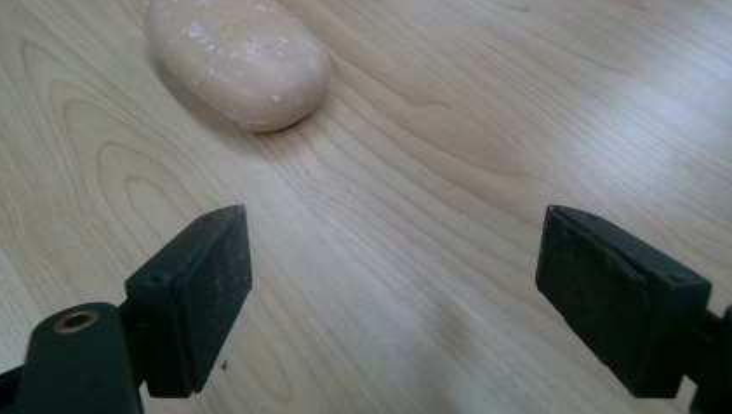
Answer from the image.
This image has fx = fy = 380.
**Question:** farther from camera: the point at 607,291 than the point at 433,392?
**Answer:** no

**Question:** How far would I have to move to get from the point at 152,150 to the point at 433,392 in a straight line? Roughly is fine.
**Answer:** 14 centimeters

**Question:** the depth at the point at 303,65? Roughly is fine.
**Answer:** 15 centimeters

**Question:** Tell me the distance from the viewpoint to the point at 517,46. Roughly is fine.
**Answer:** 20 centimeters

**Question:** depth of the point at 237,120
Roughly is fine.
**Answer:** 15 centimeters

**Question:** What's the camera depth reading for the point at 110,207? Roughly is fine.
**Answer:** 14 centimeters

